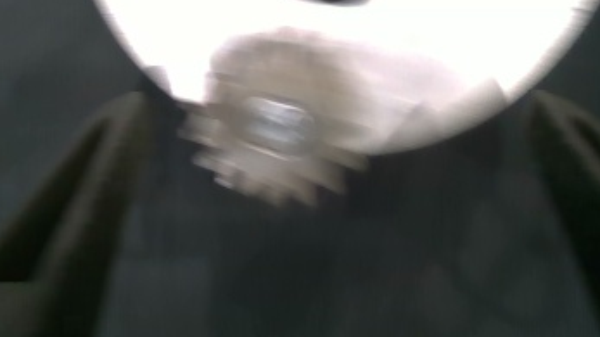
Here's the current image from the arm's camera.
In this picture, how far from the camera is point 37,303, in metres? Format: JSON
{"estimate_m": 0.075}
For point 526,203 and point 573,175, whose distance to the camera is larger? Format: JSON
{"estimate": "point 526,203"}
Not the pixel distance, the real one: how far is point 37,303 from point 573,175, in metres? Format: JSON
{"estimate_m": 0.093}
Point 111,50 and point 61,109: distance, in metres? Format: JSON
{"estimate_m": 0.026}
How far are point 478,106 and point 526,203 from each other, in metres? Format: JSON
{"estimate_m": 0.041}
